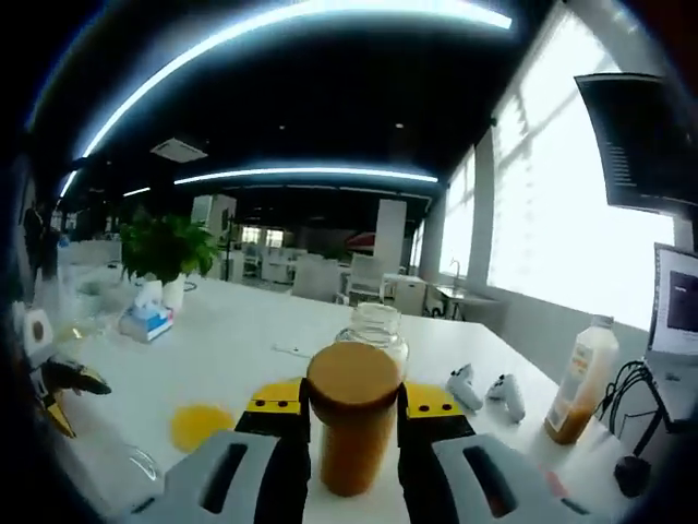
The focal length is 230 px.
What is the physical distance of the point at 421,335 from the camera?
763 mm

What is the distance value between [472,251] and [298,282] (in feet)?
7.041

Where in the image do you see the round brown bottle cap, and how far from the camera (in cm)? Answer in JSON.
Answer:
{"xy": [351, 382], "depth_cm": 9.1}

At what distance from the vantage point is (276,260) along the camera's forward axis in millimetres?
4482

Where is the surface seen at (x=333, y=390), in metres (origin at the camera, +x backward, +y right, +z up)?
(-0.087, -0.011, -0.051)

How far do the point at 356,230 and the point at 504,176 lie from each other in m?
3.679

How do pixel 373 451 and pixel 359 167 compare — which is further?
pixel 359 167

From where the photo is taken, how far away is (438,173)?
3.954m

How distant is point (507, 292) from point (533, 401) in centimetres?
142.3

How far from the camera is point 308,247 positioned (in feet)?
16.461

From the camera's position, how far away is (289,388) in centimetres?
8.6

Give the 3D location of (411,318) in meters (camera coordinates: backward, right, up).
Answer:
(-0.982, 0.230, -0.218)

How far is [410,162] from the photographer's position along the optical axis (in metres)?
3.720

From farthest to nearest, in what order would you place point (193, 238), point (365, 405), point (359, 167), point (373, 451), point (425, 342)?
point (359, 167)
point (425, 342)
point (193, 238)
point (373, 451)
point (365, 405)

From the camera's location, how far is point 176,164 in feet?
11.295

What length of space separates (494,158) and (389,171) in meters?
2.259

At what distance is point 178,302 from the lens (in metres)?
0.582

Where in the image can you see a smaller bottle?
(570, 378)

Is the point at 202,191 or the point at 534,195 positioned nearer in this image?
the point at 534,195
